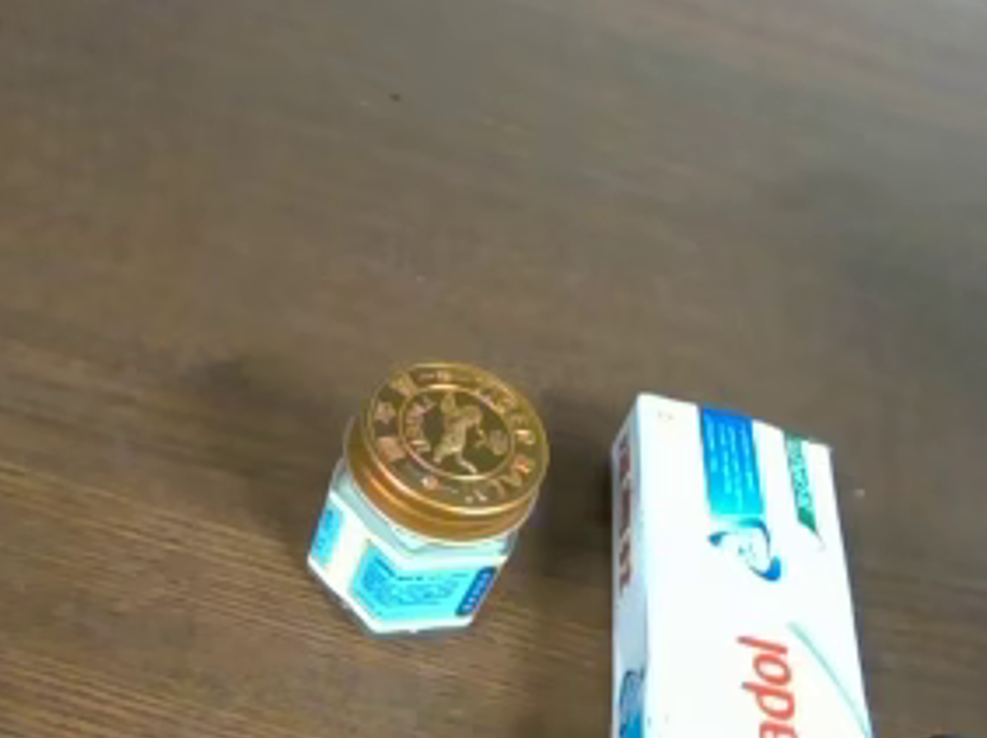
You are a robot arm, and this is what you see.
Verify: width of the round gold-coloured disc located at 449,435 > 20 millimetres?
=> Yes
